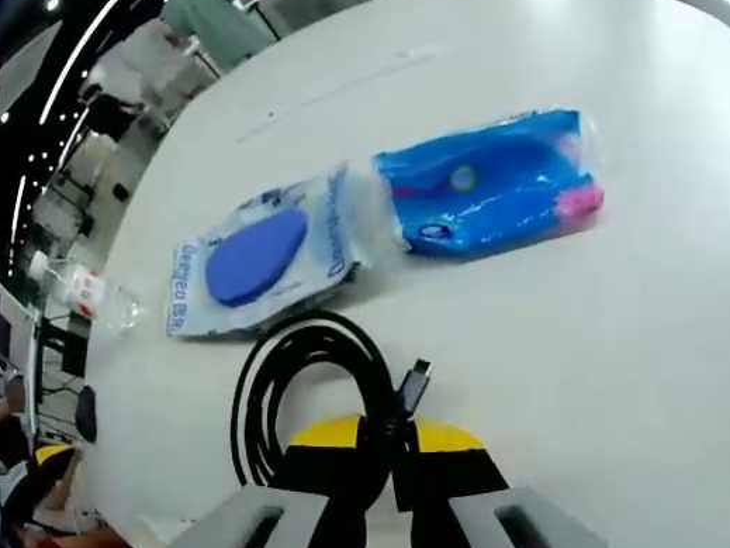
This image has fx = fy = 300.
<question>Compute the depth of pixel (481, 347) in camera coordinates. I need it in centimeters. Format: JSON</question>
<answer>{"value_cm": 14.0}</answer>
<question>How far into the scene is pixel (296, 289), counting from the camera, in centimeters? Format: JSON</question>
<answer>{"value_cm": 18.7}</answer>
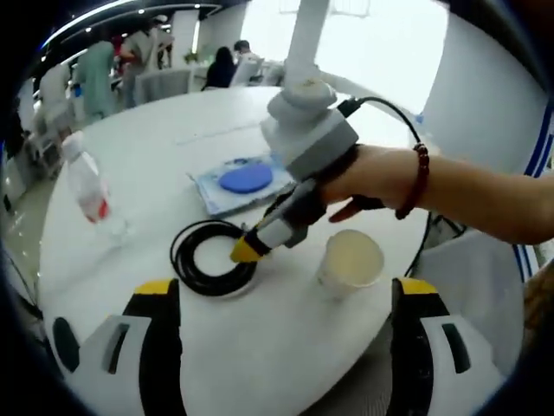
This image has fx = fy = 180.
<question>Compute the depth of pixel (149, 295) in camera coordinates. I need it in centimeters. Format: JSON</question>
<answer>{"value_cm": 6.5}</answer>
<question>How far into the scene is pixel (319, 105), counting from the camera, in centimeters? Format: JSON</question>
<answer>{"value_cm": 11.7}</answer>
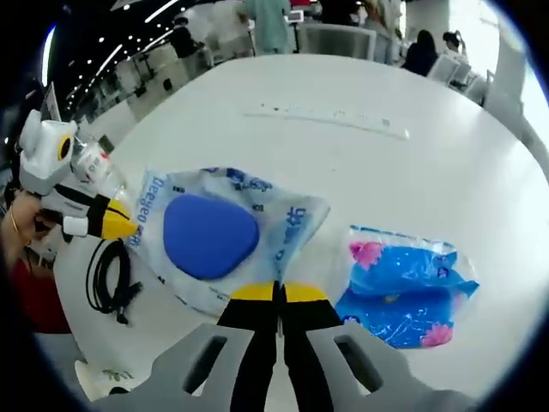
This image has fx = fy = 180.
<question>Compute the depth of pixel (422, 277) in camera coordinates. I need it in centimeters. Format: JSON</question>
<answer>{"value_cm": 9.1}</answer>
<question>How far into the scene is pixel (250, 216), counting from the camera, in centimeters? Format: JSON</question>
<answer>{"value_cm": 15.6}</answer>
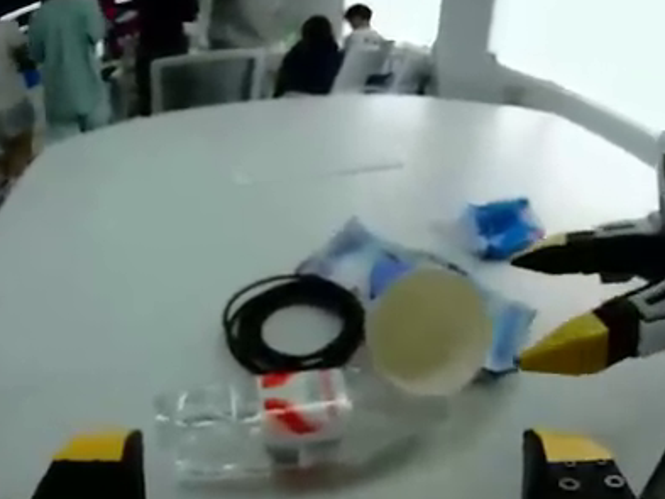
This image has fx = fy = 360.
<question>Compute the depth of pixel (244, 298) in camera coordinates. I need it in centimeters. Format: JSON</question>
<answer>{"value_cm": 31.4}</answer>
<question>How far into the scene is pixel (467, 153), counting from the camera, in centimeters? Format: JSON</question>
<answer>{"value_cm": 73.4}</answer>
